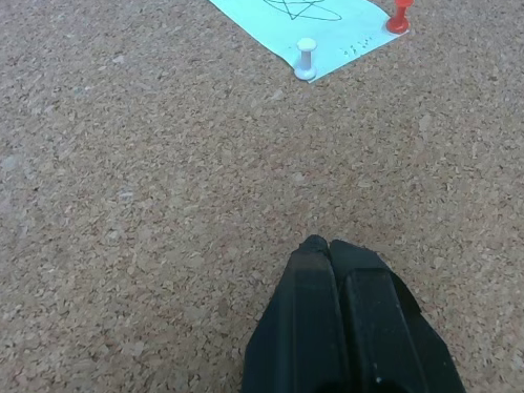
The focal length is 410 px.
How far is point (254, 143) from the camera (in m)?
0.131
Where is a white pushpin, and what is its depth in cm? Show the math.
Location: (306, 70)
Endpoints: (304, 79), (306, 38)
Apparent span = √((306 − 304)² + (79 − 38)²) = 41 px
Actual span ≈ 1.5 cm
Depth = focal length × actual span / apparent span = 410 × 1.5 / 41 = 15.0 cm
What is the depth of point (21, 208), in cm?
11.7
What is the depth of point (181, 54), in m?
0.155
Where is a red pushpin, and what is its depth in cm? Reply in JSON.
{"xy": [396, 25], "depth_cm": 16.2}
